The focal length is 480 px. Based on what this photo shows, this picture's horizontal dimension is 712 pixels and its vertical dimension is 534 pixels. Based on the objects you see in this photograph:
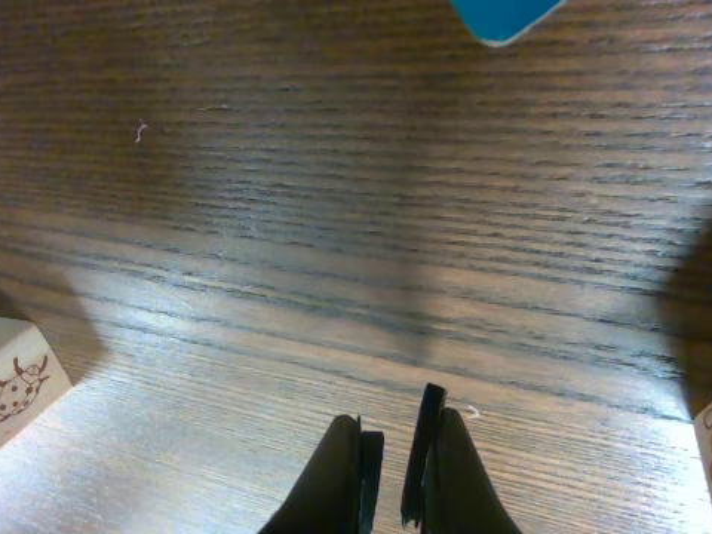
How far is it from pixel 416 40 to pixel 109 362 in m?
0.140

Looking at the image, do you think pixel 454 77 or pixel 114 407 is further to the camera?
pixel 114 407

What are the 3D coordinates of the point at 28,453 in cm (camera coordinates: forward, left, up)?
(23.0, 15.5, -8.9)

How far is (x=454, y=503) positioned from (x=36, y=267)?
0.142 meters

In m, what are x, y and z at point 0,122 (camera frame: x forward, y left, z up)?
(0.118, 0.086, 0.035)

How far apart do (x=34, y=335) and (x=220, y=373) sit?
74 millimetres

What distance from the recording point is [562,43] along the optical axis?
0.066 metres

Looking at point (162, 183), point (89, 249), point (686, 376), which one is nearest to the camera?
point (686, 376)

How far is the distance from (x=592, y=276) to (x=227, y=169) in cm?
7.3

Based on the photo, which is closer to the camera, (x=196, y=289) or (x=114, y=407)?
(x=196, y=289)

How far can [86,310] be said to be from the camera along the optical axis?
0.147m

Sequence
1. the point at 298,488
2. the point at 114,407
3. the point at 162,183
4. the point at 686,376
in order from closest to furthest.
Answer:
the point at 298,488
the point at 686,376
the point at 162,183
the point at 114,407

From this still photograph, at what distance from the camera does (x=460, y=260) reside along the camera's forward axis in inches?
3.55

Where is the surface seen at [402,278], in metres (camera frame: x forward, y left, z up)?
(0.097, -0.010, -0.002)

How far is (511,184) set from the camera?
0.079 metres

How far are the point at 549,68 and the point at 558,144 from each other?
0.037ft

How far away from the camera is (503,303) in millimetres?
91

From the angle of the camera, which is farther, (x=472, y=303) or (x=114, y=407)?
(x=114, y=407)

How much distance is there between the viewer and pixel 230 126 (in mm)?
94

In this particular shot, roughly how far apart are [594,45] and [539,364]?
59mm

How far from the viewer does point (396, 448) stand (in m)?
0.126

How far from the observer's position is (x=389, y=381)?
0.374 ft

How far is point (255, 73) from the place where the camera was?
0.282ft
